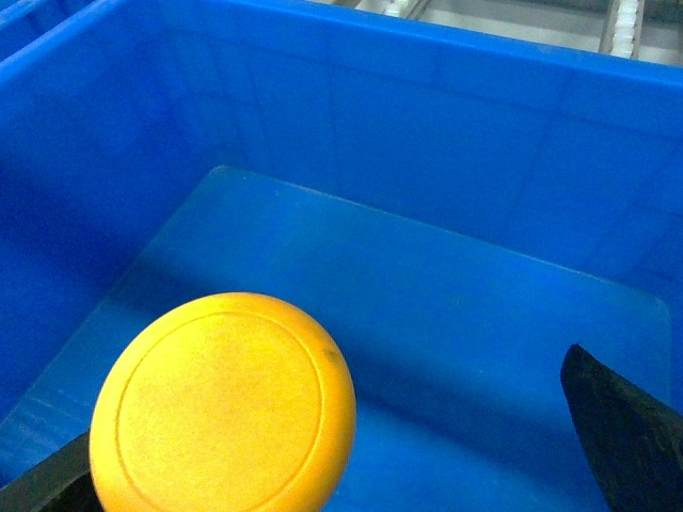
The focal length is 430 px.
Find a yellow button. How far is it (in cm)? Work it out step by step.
Pixel: (222, 404)
Edges: (97, 402), (355, 402)
Span in pixels = 355 − 97 = 258 px
True span ≈ 4.1 cm
Distance = focal length × true span / span in pixels = 430 × 4.1 / 258 = 6.8 cm
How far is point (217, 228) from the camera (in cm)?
36.4
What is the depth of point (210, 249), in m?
0.354
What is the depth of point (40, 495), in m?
0.062
